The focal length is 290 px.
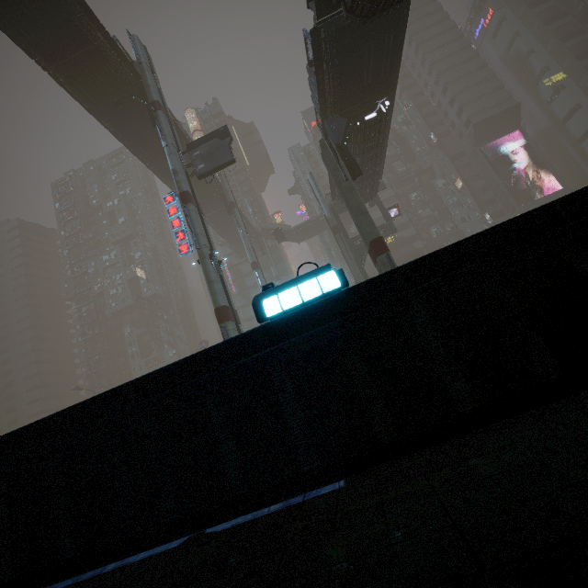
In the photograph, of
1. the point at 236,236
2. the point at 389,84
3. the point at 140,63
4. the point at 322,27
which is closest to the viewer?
the point at 322,27

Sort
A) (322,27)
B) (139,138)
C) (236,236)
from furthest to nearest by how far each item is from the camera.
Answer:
1. (236,236)
2. (139,138)
3. (322,27)

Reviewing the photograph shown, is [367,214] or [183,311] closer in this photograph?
[367,214]

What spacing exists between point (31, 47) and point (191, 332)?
57269mm

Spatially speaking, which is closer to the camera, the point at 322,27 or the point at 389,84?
the point at 322,27

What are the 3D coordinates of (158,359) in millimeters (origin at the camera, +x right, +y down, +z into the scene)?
(-30249, 14663, 65625)

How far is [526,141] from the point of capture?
197ft

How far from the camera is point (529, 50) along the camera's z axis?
69.8m

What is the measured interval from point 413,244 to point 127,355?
65331 millimetres

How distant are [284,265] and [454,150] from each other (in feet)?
142

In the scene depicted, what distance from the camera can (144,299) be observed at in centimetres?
6450

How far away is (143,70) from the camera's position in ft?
79.7

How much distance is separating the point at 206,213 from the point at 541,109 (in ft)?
282

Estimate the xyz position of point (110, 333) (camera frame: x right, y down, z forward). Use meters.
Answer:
(-42.71, 9.10, 68.50)

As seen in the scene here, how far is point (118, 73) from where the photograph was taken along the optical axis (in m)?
24.2

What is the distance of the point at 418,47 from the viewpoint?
62.3 meters

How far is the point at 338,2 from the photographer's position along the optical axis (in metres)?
14.0

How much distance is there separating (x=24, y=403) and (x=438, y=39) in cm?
12242

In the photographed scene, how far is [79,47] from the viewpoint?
21797mm

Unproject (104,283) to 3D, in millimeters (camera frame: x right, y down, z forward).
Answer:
(-44043, -2453, 68250)

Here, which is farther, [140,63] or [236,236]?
[236,236]

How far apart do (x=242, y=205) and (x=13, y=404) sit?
71.5 m

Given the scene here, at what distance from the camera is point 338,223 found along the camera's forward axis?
119ft
